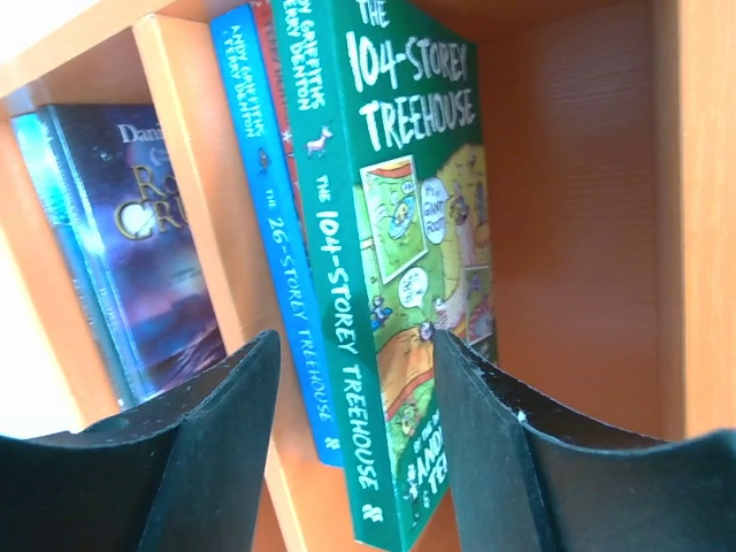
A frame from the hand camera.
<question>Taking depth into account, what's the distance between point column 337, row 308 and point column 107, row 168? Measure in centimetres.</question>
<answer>20 cm</answer>
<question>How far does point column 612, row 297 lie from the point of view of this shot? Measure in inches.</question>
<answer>12 in</answer>
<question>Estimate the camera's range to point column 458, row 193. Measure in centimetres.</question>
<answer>21 cm</answer>
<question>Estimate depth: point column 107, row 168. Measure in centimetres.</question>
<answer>26 cm</answer>
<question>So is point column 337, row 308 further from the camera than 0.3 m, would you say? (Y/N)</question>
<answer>N</answer>
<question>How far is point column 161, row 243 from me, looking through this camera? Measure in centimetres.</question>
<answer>29 cm</answer>
